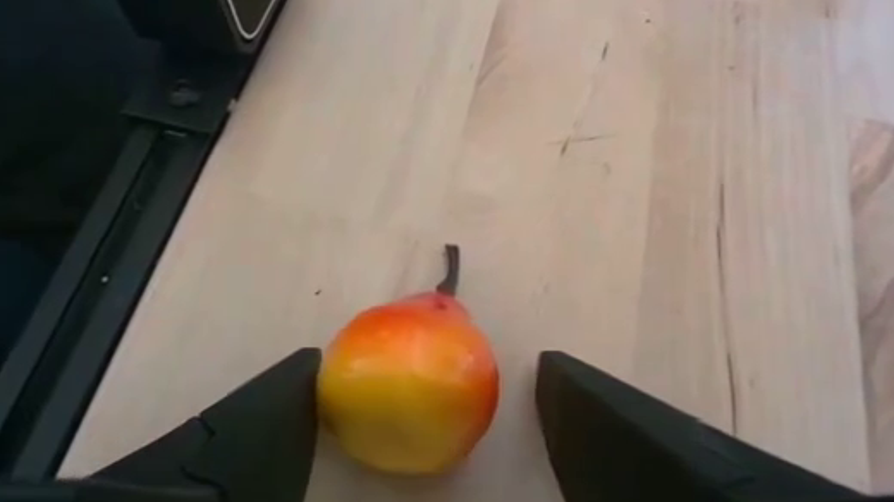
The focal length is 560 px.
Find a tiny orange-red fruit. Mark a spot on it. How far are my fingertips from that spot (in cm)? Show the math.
Where the fingertips would meet: at (441, 371), depth: about 10.9 cm
Tiny orange-red fruit: at (410, 375), depth: about 8.6 cm
Ahead = object depth - fingertip depth = 8.6 - 10.9 = -2.3 cm
Right of the fingertips: about -0.7 cm
Down from the fingertips: about -0.3 cm
Straight-line distance = sqrt(ahead^2 + right^2 + down^2) = sqrt((-2.3)^2 + (-0.7)^2 + (-0.3)^2) = 2.4 cm
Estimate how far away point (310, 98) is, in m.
0.14
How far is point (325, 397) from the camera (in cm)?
9.1
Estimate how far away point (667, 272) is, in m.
0.12
